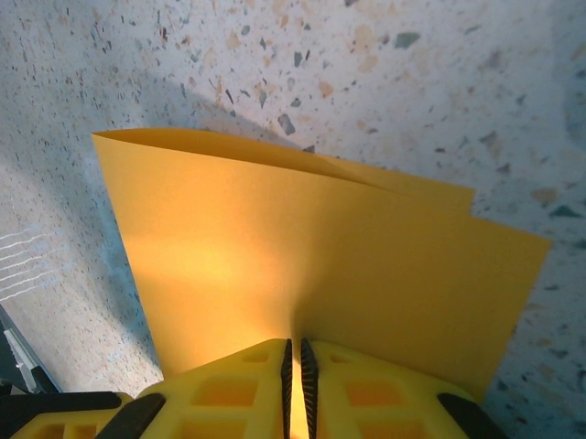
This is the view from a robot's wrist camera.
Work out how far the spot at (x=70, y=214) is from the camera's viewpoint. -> 7.4 in
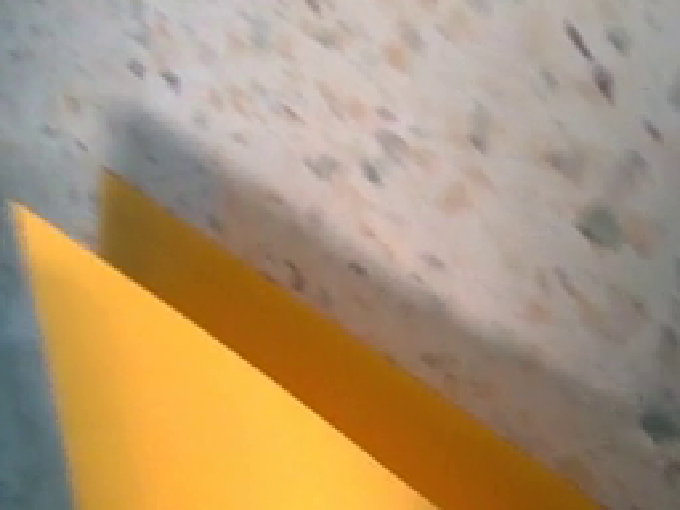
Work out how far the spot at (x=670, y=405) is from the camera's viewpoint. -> 3.3 in
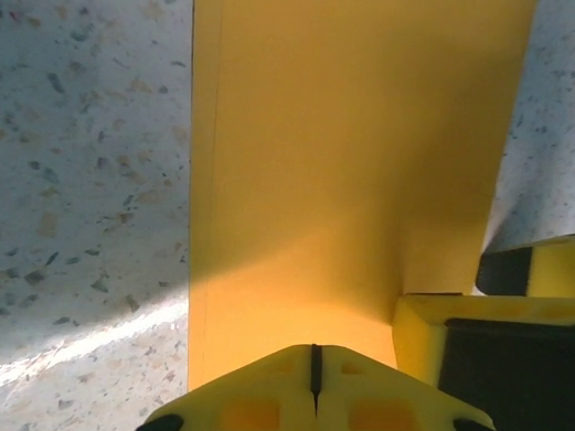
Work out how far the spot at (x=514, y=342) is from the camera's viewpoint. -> 3.3 in
